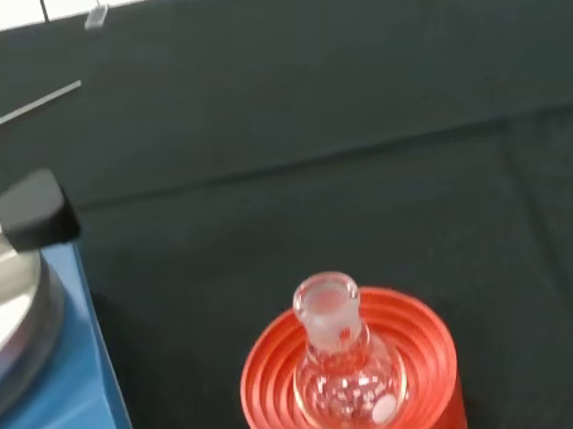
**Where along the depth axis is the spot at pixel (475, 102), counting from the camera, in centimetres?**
Somewhere near 53.7 cm.

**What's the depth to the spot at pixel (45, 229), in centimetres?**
Roughly 35.0 cm.

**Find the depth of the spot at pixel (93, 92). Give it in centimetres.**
67.5 cm from the camera.

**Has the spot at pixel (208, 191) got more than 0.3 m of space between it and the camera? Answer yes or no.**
yes

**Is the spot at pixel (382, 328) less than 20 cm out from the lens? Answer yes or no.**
no

